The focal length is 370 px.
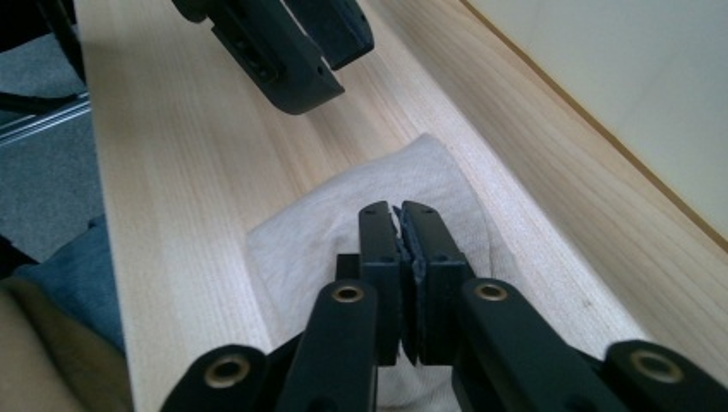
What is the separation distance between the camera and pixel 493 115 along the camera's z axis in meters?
0.171

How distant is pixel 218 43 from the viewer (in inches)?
8.41

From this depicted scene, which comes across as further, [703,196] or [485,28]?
[485,28]

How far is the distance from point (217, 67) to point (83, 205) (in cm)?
96.1

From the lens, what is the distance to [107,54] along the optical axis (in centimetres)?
21.8

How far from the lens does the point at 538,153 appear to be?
16.0cm

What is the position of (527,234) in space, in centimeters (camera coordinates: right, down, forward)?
(6.4, 1.1, 14.5)

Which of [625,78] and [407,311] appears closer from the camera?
[407,311]

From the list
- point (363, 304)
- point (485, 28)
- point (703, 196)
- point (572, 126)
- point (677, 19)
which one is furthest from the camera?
point (485, 28)

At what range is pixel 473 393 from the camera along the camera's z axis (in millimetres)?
62

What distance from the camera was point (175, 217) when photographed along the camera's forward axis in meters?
0.164

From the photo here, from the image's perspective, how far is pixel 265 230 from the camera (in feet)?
0.500

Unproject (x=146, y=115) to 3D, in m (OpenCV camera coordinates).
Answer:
(-0.113, -0.048, 0.194)

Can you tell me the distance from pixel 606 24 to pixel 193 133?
0.181 m

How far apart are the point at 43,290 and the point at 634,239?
334mm

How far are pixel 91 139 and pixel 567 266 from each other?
1.234 meters

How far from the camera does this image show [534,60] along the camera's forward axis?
17.5 cm
